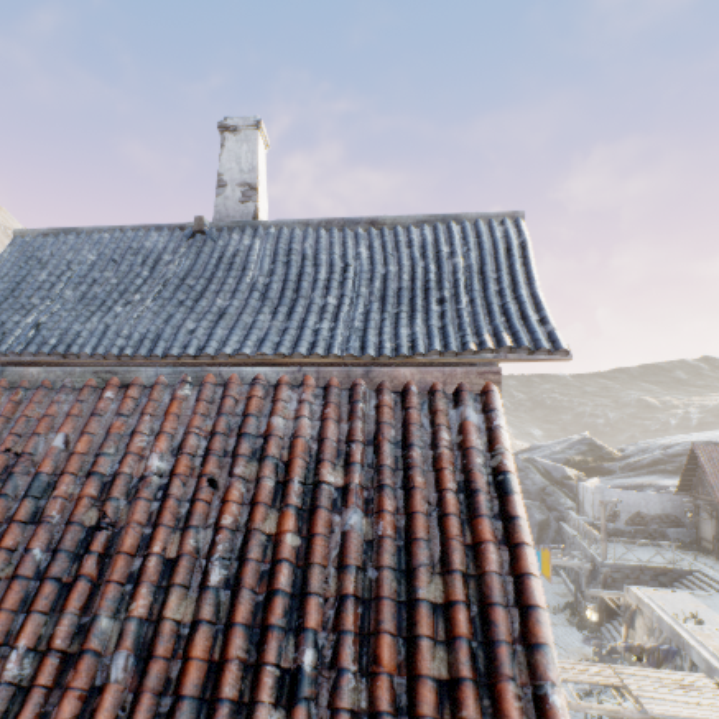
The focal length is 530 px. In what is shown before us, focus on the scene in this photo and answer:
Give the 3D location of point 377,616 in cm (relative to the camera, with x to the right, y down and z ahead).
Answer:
(10, 151, 302)

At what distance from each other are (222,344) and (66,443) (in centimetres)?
380

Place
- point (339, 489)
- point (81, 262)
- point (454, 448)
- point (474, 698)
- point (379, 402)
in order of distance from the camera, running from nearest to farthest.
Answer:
point (474, 698), point (339, 489), point (454, 448), point (379, 402), point (81, 262)

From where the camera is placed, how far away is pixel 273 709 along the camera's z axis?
267cm

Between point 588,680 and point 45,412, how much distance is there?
1349 cm

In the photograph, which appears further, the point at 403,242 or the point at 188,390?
the point at 403,242

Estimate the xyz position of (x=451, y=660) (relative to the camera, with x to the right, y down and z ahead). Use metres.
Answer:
(0.50, 1.66, 2.87)

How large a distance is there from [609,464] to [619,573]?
2278 cm

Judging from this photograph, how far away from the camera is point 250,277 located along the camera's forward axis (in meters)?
9.27

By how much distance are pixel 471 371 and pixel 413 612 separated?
6.79 ft

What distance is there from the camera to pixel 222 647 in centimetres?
290

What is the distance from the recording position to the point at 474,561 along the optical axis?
10.8 feet

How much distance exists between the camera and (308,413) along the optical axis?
418 cm

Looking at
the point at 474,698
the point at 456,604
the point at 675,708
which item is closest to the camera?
the point at 474,698

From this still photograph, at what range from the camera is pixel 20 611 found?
3.05 m

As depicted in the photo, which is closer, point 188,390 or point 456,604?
point 456,604

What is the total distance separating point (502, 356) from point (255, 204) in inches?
236

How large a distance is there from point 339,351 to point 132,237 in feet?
18.4

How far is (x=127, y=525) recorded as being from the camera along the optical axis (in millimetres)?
3429

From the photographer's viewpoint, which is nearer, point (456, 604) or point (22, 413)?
point (456, 604)

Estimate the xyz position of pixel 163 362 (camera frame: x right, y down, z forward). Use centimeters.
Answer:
(-308, 6, 796)

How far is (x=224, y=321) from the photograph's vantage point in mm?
8216

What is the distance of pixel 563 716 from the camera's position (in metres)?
2.67
